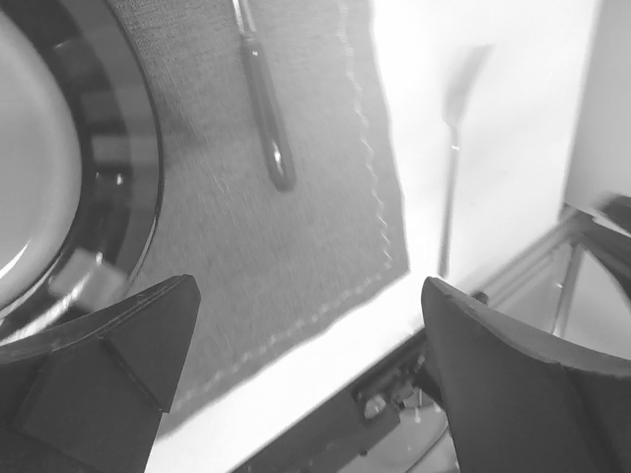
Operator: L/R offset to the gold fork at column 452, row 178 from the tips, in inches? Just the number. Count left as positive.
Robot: -4.6
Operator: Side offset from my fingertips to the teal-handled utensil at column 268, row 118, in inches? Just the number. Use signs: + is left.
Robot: 1.0
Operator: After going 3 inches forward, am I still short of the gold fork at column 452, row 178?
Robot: yes
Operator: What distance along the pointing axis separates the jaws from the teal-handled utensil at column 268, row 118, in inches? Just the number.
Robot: 4.1
